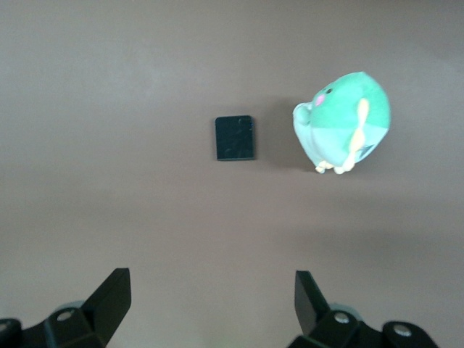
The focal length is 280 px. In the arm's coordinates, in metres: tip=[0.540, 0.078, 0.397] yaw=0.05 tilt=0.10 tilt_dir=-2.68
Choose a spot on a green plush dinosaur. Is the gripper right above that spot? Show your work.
Green plush dinosaur: pixel (341, 126)
Spot straight below the gripper: (244, 173)
Error right in the picture ≈ 0.134 m
Error up in the picture ≈ 0.089 m
Picture right, in the arm's axes = (cos(yaw), sin(yaw)) = (cos(0.05), sin(0.05)) = (0.999, 0.050)
Picture up, in the arm's axes = (-sin(yaw), cos(yaw)) = (-0.050, 0.999)
Move = error right × picture right + error up × picture up = 0.134 × (0.999, 0.050) + 0.089 × (-0.050, 0.999) = (0.129, 0.096) m
Target = tip + move = (0.540, 0.078) + (0.129, 0.096) = (0.669, 0.174) m
Distance to move = √(0.129² + 0.096²) = 0.161 m
Lined up (within 0.02 m)? 0.161 ≥ 0.02, so no
